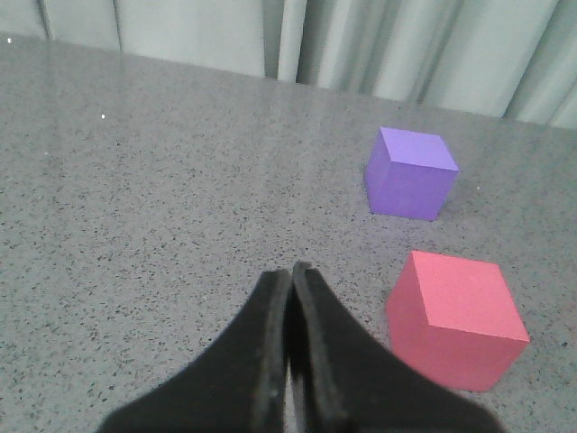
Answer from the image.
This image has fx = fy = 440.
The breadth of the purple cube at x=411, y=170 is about 8 cm.
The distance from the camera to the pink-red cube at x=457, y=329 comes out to 25 cm.
